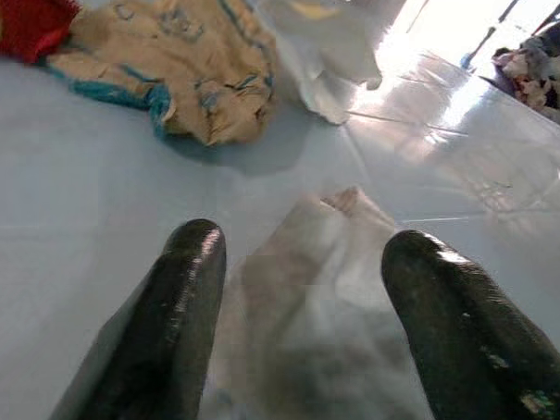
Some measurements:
Looking through the camera, point 105,26 is about 20 cm away.
Measured from the camera, point 502,96 is 55 cm away.
Measured from the camera, the farther of point 452,157 and point 105,278 is point 452,157.
